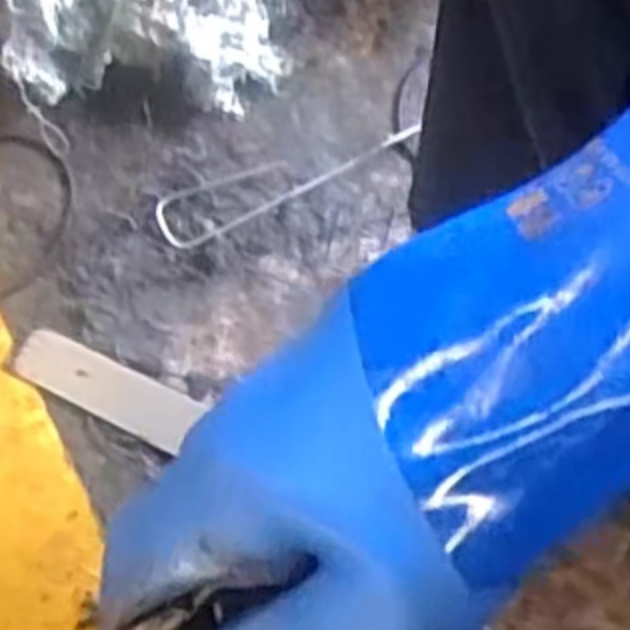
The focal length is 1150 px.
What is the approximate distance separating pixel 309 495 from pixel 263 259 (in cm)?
50.2

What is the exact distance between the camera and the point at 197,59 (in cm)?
75.5

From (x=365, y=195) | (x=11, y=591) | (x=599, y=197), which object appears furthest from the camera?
(x=365, y=195)

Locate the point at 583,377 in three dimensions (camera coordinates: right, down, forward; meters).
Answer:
(0.056, 0.013, 0.244)

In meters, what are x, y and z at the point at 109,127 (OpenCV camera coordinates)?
(-0.142, -0.130, 0.786)

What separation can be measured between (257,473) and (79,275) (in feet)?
1.67

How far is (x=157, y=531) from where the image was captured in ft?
0.91

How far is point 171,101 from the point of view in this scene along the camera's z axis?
2.568 ft

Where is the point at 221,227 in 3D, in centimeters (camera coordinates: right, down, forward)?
(-6.2, -5.8, 76.1)

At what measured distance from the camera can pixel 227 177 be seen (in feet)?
2.54

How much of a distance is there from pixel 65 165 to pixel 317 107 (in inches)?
7.00

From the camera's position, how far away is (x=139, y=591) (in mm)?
284

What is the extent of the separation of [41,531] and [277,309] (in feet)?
0.65

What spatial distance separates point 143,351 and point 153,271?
0.05 m

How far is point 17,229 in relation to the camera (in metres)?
0.77

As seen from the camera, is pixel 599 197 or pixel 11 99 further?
pixel 11 99

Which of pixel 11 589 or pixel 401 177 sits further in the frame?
pixel 401 177

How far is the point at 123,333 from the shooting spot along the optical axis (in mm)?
741

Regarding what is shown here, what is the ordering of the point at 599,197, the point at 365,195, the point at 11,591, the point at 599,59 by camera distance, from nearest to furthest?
1. the point at 599,197
2. the point at 599,59
3. the point at 11,591
4. the point at 365,195

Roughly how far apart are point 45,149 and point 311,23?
0.687 feet

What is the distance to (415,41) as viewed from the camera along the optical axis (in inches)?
31.35

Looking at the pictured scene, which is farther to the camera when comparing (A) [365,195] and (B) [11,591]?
(A) [365,195]

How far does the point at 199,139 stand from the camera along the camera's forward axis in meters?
0.78
